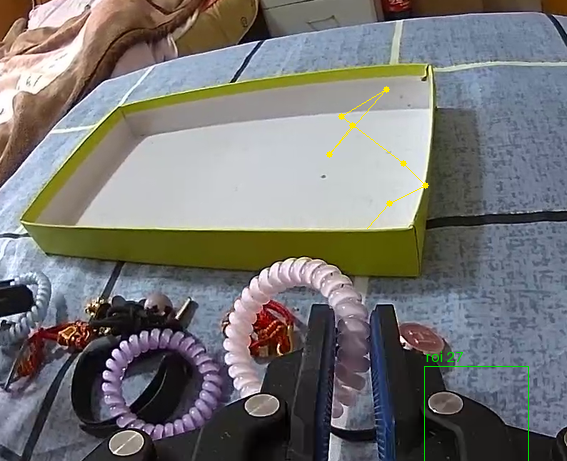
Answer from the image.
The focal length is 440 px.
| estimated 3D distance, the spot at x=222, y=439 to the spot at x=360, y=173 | 0.207 metres |
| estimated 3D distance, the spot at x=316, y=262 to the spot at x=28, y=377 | 0.203 metres |
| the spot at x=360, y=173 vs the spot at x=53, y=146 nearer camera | the spot at x=360, y=173 |
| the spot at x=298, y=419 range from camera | 0.076 metres |
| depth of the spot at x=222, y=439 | 0.069 metres |
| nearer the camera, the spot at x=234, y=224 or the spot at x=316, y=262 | the spot at x=316, y=262 |
